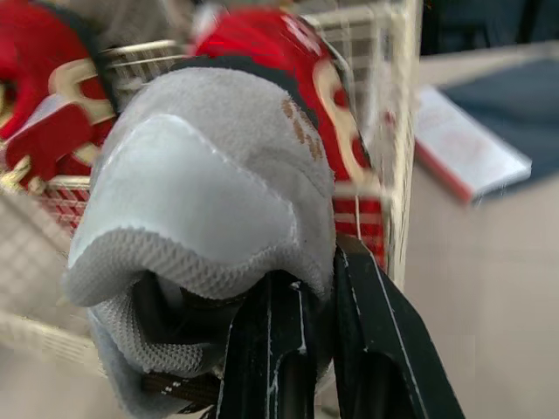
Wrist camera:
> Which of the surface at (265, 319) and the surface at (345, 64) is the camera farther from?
surface at (345, 64)
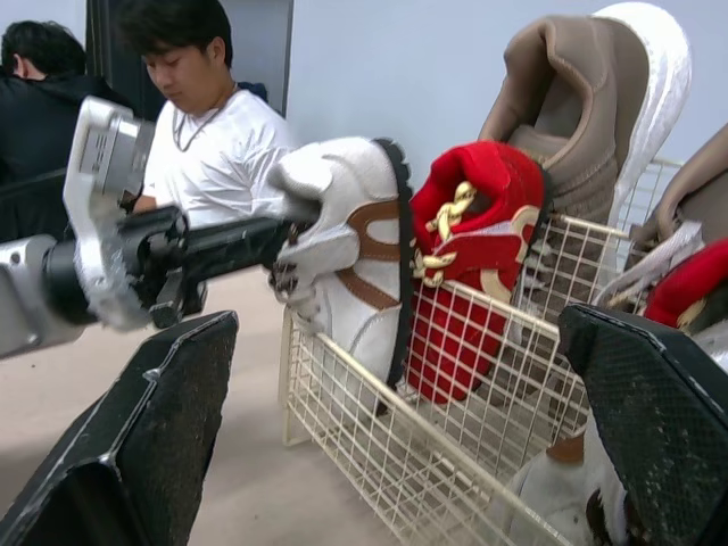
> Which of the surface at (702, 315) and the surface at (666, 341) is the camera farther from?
surface at (702, 315)
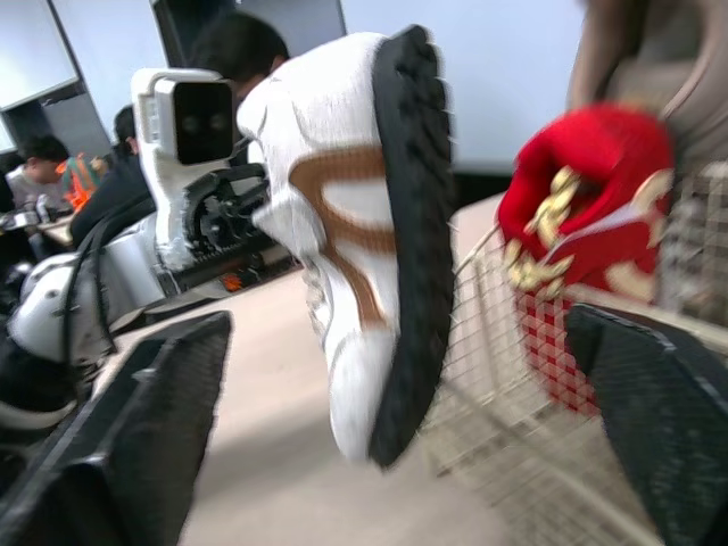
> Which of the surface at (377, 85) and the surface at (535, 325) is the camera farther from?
surface at (535, 325)
